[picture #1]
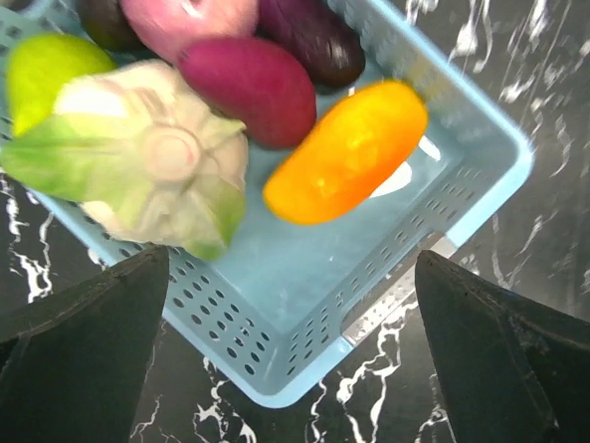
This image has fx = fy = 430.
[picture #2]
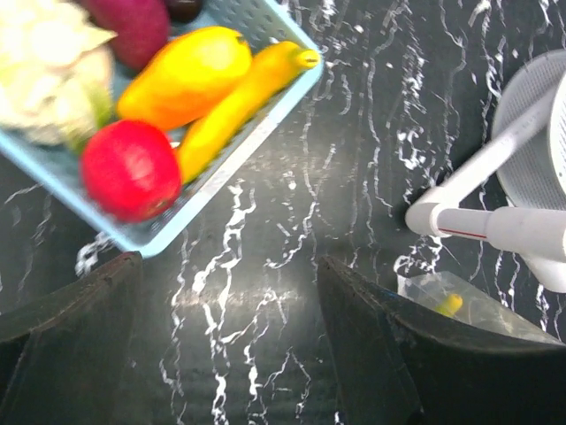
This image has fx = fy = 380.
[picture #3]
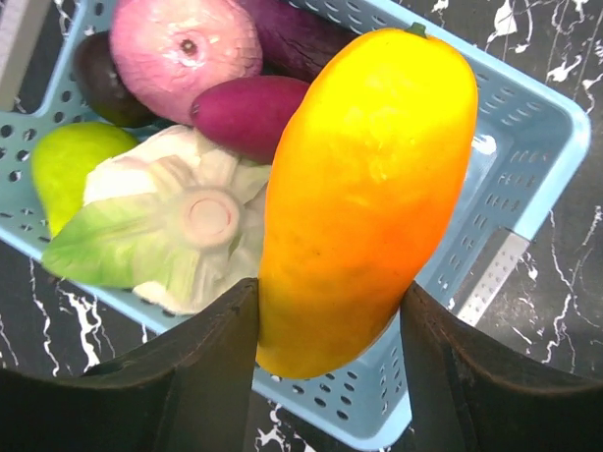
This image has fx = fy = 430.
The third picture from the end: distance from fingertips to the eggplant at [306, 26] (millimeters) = 174
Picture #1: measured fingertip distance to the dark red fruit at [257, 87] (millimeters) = 117
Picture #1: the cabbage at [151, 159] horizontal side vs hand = left
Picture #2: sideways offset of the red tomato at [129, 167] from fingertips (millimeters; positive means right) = -72
